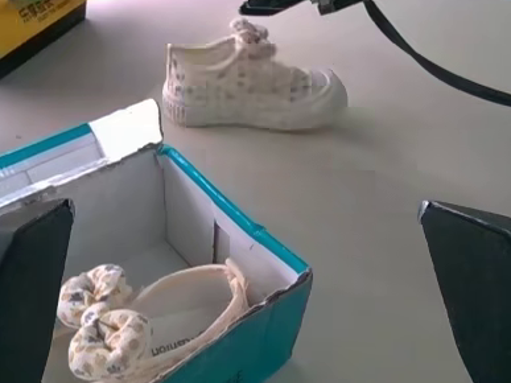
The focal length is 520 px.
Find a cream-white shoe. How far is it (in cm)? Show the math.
Position in the image: (225, 82)
Edges: (166, 70), (338, 77)
Apparent span = √((338 - 166)² + (77 - 70)²) = 172 px
Actual span ≈ 15.3 cm
Distance = focal length × actual span / apparent span = 520 × 15.3 / 172 = 46.3 cm
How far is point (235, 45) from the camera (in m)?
0.450
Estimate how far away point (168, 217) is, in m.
0.352
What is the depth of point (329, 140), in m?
0.458
